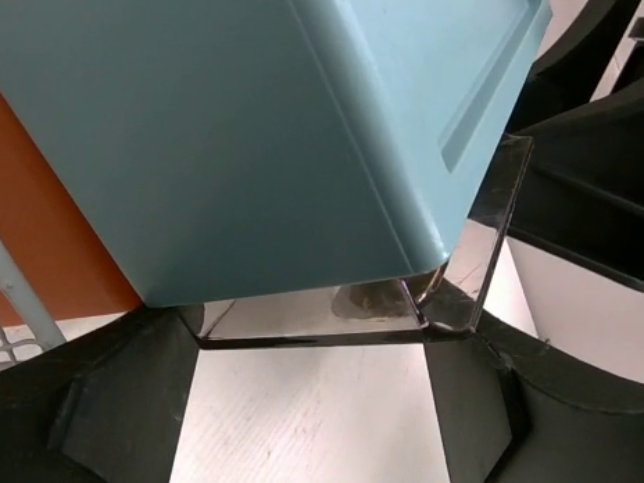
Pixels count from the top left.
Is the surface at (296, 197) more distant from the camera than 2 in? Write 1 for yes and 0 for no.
1

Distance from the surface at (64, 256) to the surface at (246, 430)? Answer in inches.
From the surface at (246, 430) to the surface at (64, 256) it is 6.2 in.

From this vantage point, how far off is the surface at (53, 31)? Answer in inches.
The distance from the camera to the surface at (53, 31) is 3.2 in.

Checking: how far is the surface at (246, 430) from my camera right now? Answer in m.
The surface at (246, 430) is at a depth of 0.245 m.

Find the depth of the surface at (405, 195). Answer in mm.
From the lens, the surface at (405, 195) is about 74 mm away.

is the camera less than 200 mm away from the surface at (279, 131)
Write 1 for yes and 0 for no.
1

